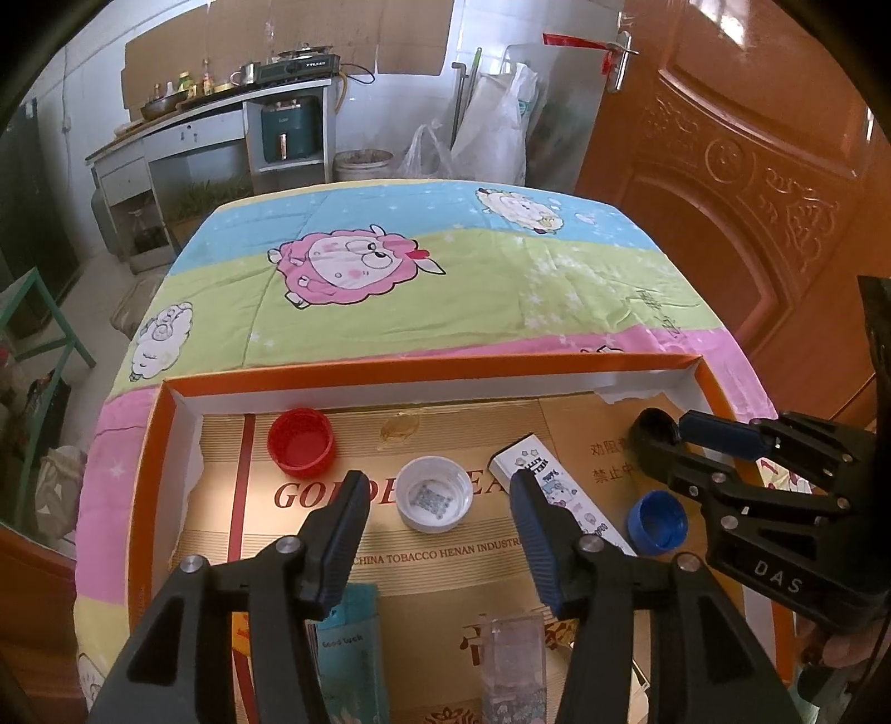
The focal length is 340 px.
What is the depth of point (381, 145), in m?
1.42
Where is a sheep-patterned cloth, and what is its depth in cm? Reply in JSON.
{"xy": [446, 290], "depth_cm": 22.5}
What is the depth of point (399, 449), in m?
0.15
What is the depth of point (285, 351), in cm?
18.1
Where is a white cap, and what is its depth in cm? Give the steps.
Location: (435, 494)
Endpoints: (392, 494), (474, 494)
Apparent span = 474 - 392 = 82 px
Real span ~ 3.2 cm
Depth = focal length * real span / apparent span = 340 * 3.2 / 82 = 13.3 cm
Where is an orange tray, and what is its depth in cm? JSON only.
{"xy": [424, 372], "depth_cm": 14.8}
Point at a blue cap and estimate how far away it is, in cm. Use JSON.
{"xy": [656, 522], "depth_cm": 12.9}
